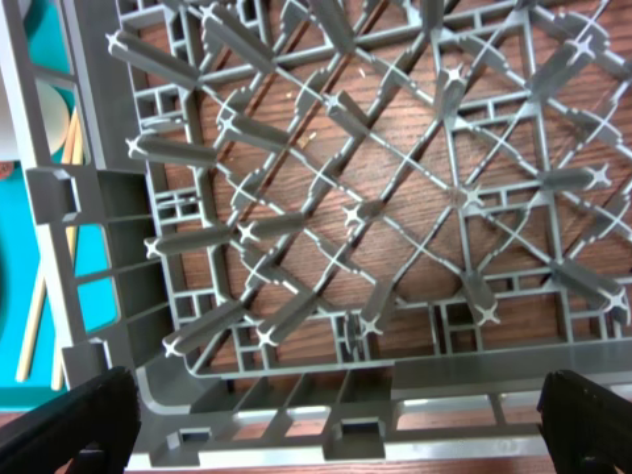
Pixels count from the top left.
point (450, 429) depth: 20.0 centimetres.
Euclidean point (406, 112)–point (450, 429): 18.6 centimetres.
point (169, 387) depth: 29.5 centimetres.
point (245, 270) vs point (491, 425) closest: Point (491, 425).
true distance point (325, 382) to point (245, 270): 9.7 centimetres.
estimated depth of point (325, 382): 29.4 centimetres.
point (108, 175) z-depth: 27.8 centimetres.
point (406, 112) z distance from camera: 27.0 centimetres.
